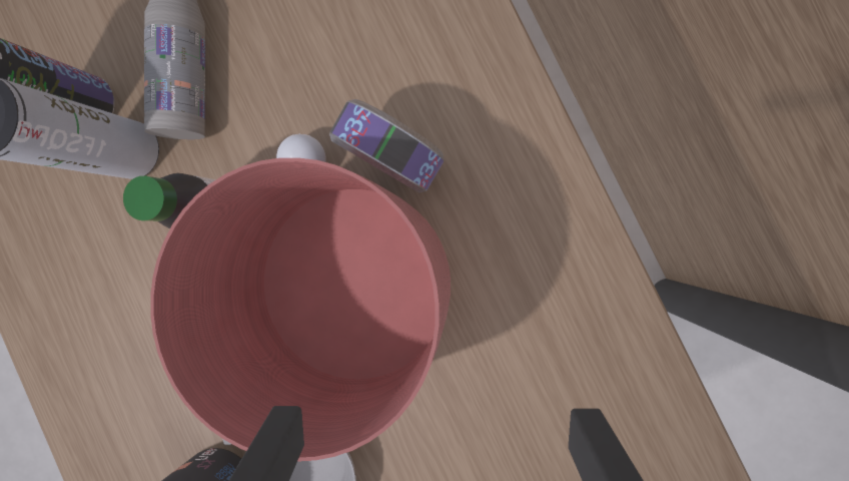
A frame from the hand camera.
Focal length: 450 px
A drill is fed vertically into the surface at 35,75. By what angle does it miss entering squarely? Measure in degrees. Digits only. 90
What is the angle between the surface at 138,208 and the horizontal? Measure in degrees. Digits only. 0
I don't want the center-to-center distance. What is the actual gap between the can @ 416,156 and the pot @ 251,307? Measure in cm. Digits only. 1.0
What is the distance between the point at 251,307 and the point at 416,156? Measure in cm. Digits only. 19.4
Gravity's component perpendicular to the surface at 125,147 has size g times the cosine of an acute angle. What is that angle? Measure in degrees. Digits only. 90
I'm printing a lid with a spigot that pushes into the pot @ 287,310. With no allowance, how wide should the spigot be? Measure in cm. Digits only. 17.4
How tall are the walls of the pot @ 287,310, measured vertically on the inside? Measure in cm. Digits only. 12.9
